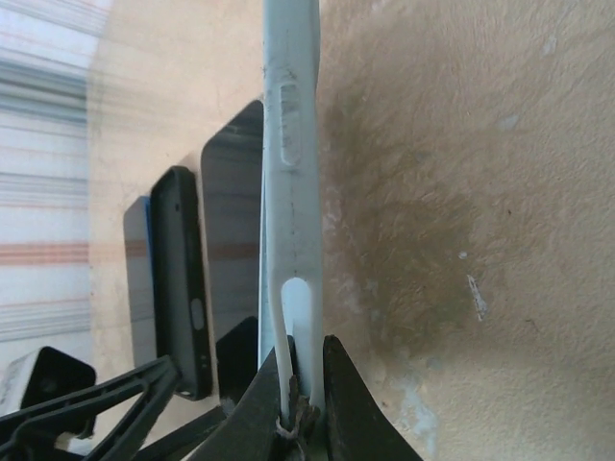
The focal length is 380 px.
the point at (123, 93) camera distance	0.405 metres
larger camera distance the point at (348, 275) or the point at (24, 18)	the point at (24, 18)
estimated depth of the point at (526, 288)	0.093 metres
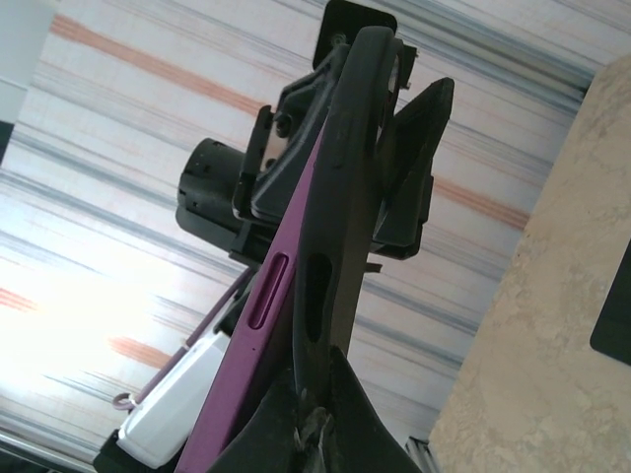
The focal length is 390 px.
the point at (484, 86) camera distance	0.708 metres
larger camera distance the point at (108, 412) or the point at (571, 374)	the point at (108, 412)
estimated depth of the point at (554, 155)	0.716 metres
